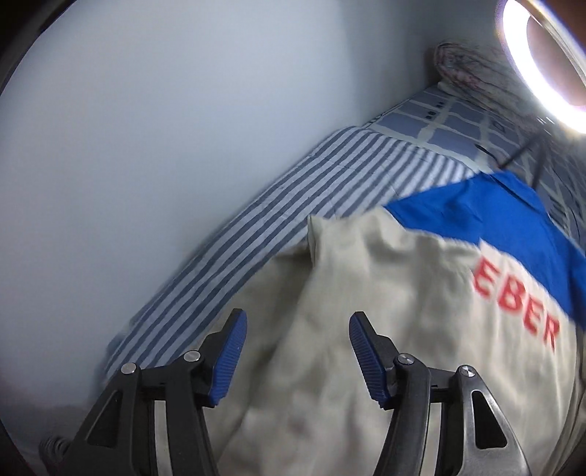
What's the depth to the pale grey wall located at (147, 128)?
Approximately 17 cm.
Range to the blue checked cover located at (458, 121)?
Approximately 43 cm.
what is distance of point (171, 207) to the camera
Approximately 24 cm.
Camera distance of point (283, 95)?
Approximately 27 cm.
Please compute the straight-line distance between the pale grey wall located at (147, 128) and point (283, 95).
Approximately 20 cm.
